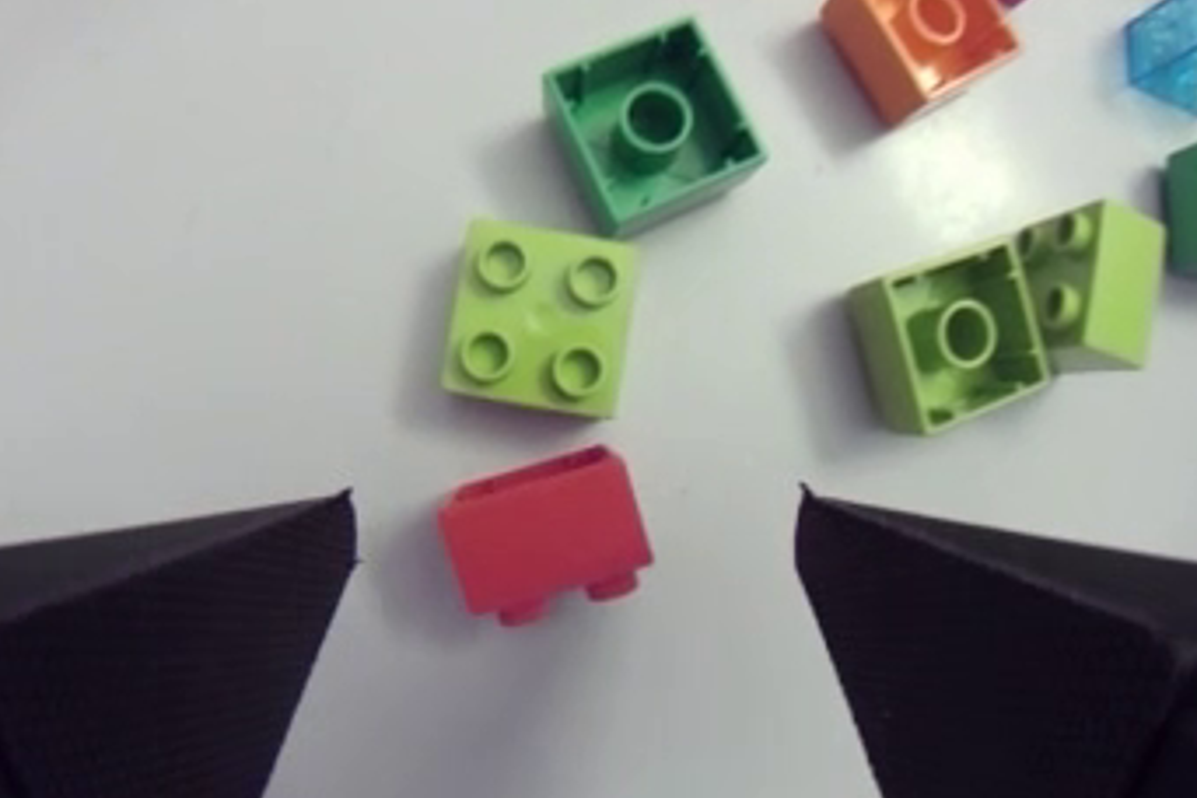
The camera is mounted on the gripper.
Operator: Find the distance between the red brick at column 547, row 526 and the lime brick at column 547, row 313. Use mm.
Robot: 38mm.
Operator: the lime brick at column 547, row 313 how wide
Use mm.
Robot: 31mm.
Operator: Estimate depth: the green brick at column 659, row 124. Use mm.
Robot: 152mm.
Operator: How far does the red brick at column 547, row 526 lie from the point of view of this shot in mm?
Robot: 124mm.
Operator: How far is the lime brick at column 547, row 313 from where the picture was taken in mm?
Robot: 140mm.
